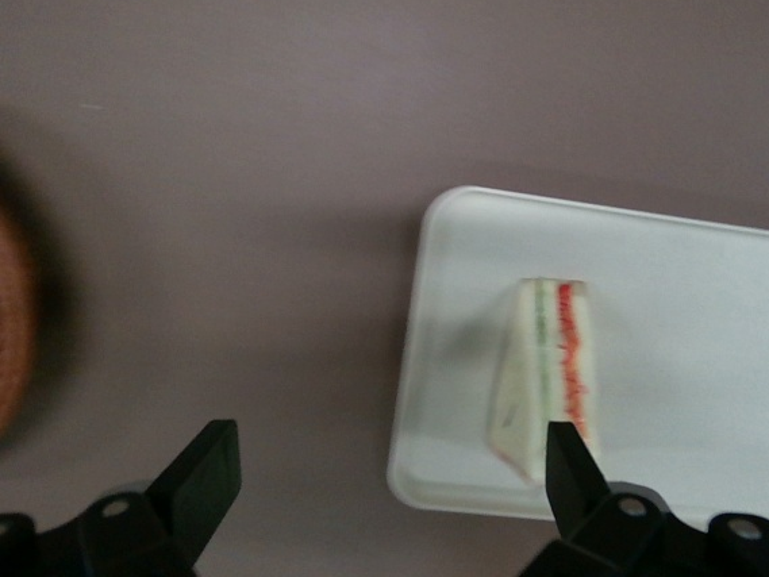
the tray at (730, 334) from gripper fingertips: 35.5 centimetres.
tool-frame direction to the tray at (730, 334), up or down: Down.
